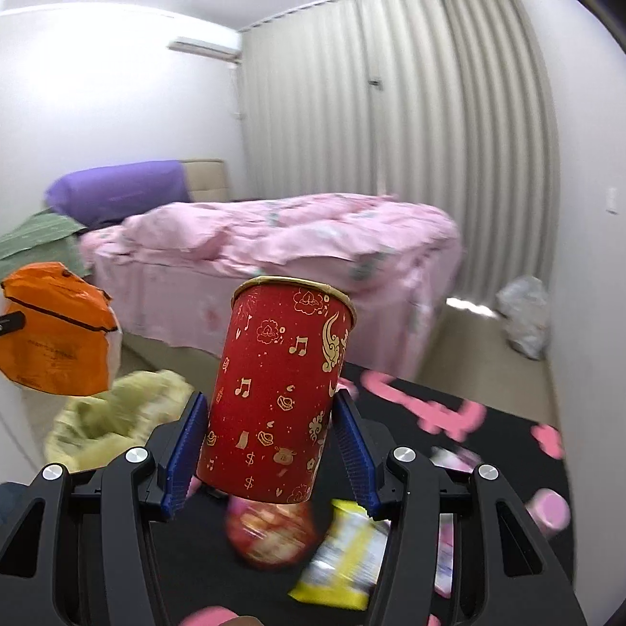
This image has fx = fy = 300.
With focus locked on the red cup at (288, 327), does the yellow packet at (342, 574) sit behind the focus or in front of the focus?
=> Behind the focus
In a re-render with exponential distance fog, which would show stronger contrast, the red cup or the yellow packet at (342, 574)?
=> The red cup
